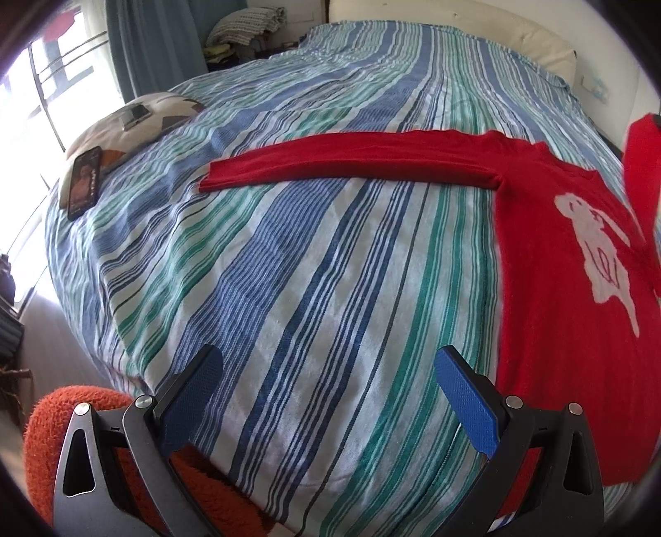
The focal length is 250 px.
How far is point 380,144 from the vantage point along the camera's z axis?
0.849 ft

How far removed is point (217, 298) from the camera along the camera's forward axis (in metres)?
0.165

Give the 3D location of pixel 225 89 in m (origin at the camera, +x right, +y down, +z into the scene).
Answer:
(-0.269, -0.491, 0.507)

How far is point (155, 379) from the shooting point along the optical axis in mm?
130

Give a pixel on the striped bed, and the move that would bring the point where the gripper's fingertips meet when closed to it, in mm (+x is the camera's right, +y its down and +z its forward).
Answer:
(310, 269), offset (-11, -38, 45)

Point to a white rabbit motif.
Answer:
(599,244)

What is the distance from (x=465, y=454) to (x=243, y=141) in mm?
403

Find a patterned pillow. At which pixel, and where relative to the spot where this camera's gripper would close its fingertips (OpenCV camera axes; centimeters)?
(141,124), offset (-38.3, -34.4, 22.3)

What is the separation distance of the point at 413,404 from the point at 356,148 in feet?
0.816

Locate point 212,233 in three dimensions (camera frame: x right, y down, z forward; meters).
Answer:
(-0.099, -0.035, 0.204)

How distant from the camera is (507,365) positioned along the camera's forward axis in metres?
0.125

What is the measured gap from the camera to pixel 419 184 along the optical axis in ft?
0.726

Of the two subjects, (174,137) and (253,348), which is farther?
(174,137)

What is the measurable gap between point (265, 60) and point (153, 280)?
4.081 feet

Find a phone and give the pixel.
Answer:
[85, 182]

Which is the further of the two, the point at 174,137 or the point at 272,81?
the point at 272,81

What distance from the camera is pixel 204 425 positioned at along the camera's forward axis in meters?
0.125

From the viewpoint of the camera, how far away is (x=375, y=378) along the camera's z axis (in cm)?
13.3

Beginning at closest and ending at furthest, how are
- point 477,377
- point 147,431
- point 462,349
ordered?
point 147,431 < point 477,377 < point 462,349

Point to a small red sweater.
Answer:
(570,256)

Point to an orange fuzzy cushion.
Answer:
(54,434)

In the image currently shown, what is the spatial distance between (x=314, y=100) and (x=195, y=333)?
0.408 m

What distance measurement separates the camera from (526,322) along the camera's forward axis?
5.39 inches
